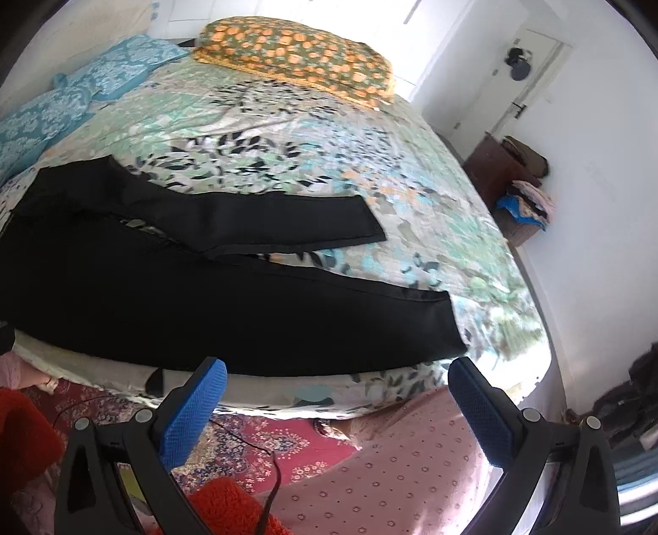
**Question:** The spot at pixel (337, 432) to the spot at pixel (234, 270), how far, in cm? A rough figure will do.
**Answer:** 48 centimetres

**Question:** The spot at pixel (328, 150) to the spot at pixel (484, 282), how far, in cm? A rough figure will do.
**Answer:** 51 centimetres

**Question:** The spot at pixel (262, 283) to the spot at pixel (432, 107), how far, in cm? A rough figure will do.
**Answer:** 310 centimetres

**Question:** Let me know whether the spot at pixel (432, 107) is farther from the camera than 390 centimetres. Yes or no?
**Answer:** no

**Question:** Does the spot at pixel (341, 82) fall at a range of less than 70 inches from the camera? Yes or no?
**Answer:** yes

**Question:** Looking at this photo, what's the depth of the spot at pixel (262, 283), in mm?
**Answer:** 344 millimetres

